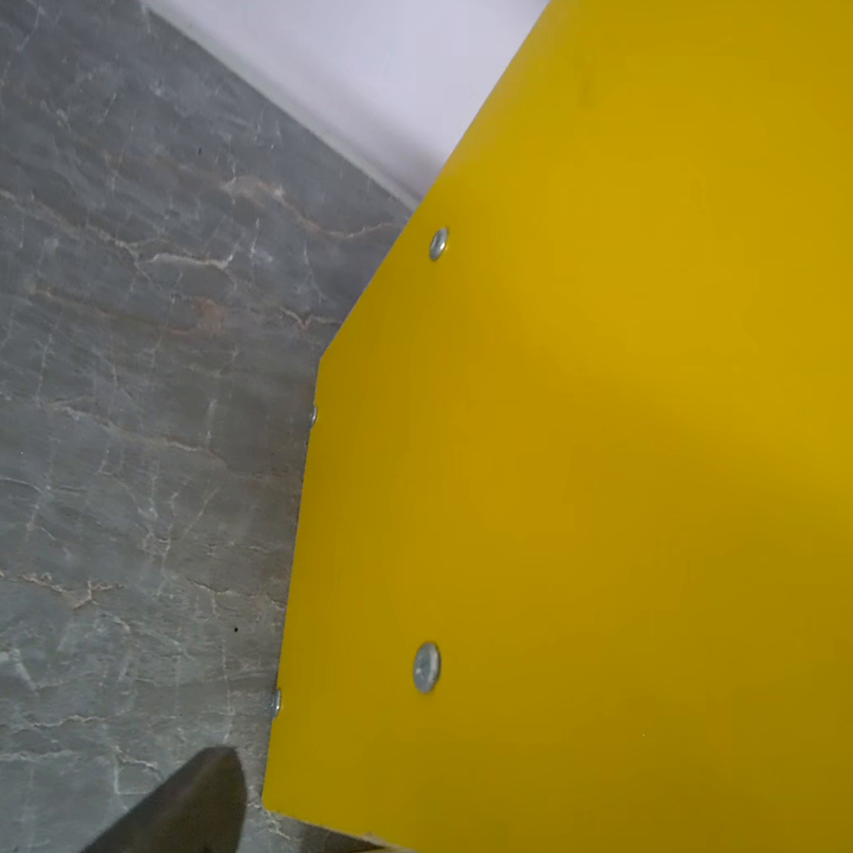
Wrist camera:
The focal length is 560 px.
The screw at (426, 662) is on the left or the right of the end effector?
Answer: left
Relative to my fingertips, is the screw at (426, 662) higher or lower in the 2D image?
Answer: higher
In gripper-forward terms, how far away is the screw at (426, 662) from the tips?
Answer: 0.039m
